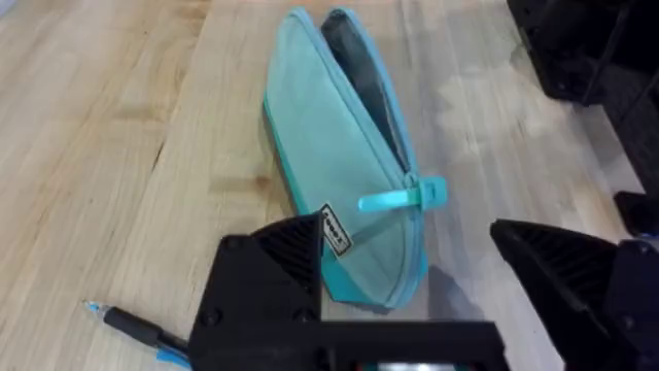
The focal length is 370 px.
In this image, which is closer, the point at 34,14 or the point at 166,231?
the point at 166,231

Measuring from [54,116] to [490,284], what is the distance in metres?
0.372

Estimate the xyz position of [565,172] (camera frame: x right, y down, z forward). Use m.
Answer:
(0.227, -0.016, 0.356)

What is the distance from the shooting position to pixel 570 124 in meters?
0.393

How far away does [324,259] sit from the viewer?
25.6 cm

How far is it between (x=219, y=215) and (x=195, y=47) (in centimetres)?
18.8

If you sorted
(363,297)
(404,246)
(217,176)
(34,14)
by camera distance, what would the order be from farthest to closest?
1. (34,14)
2. (217,176)
3. (363,297)
4. (404,246)

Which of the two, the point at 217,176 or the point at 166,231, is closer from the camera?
the point at 166,231

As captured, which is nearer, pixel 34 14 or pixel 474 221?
pixel 474 221

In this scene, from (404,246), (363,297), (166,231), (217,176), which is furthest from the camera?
(217,176)

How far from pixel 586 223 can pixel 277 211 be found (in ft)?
0.883

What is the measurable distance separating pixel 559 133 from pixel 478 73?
10.4cm

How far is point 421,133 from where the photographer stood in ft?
1.164

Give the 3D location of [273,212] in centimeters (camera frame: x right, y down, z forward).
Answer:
(-4.1, 1.8, 29.0)

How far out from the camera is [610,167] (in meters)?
0.369

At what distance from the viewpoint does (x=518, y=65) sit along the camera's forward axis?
0.432m

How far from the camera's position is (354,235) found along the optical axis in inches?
9.19

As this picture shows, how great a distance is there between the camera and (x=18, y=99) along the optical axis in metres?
0.310

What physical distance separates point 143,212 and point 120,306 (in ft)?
0.221

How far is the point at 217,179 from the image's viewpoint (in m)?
0.298

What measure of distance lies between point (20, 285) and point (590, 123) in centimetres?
51.9

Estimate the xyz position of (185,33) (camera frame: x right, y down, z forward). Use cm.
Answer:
(-14.2, -15.7, 37.8)

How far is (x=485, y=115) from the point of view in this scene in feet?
1.246
